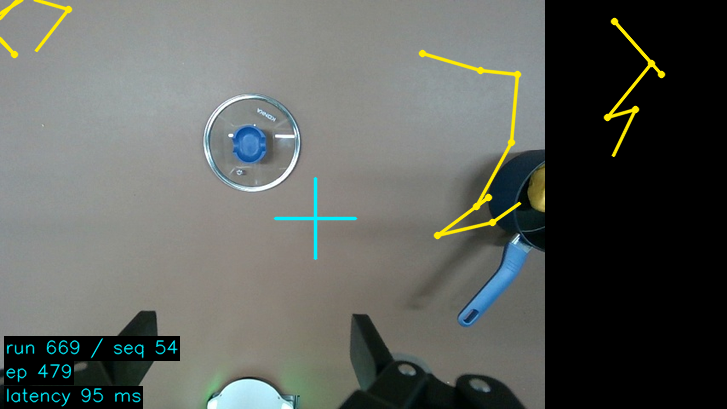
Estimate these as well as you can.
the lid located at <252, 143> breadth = 17.1 centimeters
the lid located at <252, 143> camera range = 54.0 centimeters
